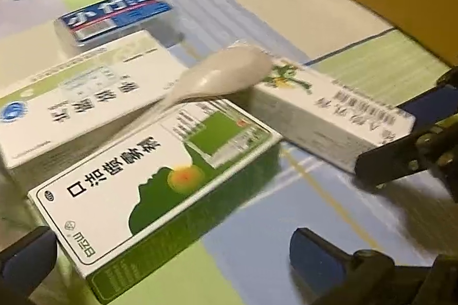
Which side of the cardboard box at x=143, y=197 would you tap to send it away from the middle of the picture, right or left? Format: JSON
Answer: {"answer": "right"}
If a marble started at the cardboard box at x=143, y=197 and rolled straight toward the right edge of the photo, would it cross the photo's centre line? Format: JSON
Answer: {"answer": "yes"}
